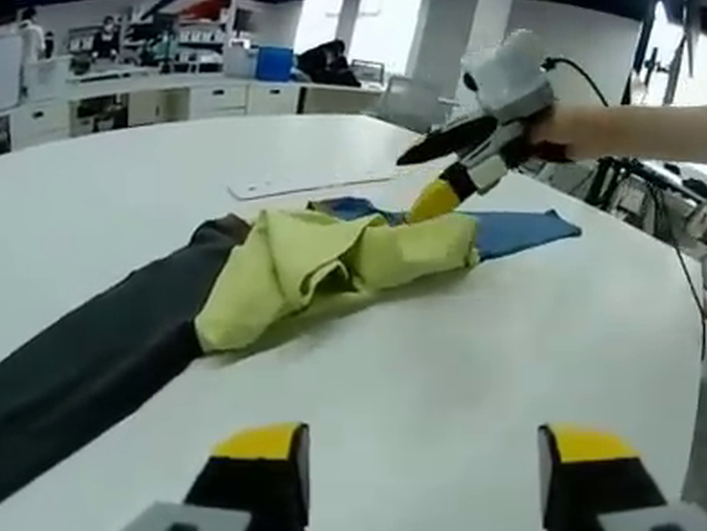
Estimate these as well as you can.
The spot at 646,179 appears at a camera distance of 77.8 cm.
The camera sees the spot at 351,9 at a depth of 552.8 cm.
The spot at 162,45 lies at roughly 446.2 cm from the camera.
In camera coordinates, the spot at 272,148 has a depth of 74.2 cm.
